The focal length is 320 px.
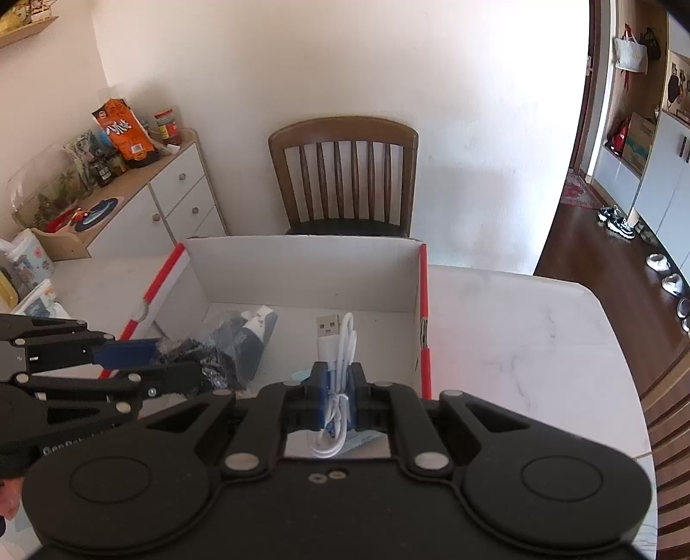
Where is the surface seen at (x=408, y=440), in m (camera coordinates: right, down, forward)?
(0.016, 0.033, 0.065)

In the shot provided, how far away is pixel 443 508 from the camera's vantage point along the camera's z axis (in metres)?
0.043

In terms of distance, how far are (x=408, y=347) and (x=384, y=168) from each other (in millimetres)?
756

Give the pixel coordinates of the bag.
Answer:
(211, 357)

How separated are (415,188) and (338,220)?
289mm

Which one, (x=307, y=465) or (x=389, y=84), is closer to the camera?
(x=307, y=465)

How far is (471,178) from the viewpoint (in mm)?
958

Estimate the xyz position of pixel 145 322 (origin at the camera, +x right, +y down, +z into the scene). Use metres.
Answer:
(-0.199, 0.029, 0.288)

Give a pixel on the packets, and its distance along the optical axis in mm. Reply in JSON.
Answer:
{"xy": [256, 331], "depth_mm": 301}

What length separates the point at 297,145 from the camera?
914mm

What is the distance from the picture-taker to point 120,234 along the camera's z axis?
67.0 centimetres

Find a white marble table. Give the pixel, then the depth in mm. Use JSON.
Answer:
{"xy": [518, 340], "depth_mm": 340}

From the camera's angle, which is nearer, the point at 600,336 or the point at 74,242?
the point at 600,336

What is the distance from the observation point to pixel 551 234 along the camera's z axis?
1689 mm

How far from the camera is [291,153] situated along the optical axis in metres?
0.953

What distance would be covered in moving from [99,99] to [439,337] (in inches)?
51.78

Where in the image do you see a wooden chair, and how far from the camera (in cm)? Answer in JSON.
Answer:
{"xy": [345, 172], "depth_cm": 100.2}

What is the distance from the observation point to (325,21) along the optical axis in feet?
2.130

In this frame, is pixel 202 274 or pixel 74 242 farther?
pixel 74 242

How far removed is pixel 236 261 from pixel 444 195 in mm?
877

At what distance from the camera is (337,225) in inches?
42.58

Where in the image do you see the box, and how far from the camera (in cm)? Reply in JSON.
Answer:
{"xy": [424, 310], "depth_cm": 25.2}
